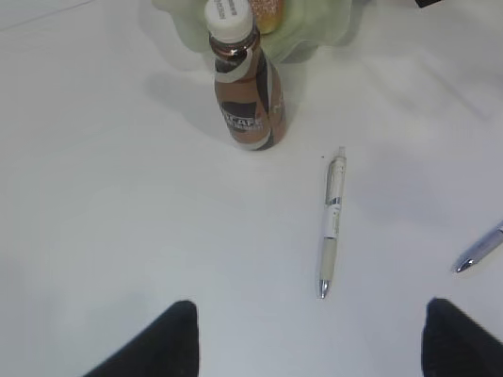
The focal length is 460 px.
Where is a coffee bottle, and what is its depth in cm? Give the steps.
Pixel: (248, 80)
Opposite edges: (215, 78), (274, 68)
Apparent size = sqrt((274 - 215)^2 + (78 - 68)^2) = 60 px
Physical size: about 4.9 cm
Distance = focal length * physical size / apparent size = 460 * 4.9 / 60 = 37.6 cm
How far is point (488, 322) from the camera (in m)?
0.398
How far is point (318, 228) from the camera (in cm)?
43.1
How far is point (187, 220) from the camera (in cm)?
43.9
